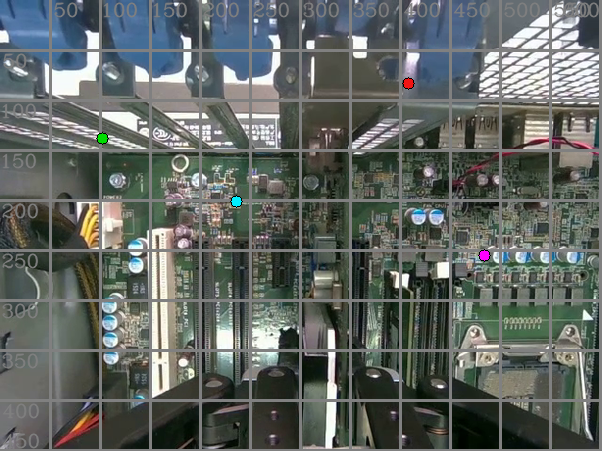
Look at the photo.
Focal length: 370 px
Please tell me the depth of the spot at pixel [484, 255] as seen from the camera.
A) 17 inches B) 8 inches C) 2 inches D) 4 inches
B
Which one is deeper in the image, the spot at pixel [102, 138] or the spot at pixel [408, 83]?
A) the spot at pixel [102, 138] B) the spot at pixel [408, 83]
A
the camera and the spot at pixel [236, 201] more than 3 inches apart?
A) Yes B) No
A
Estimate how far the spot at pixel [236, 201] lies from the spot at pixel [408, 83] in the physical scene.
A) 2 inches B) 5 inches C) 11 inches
B
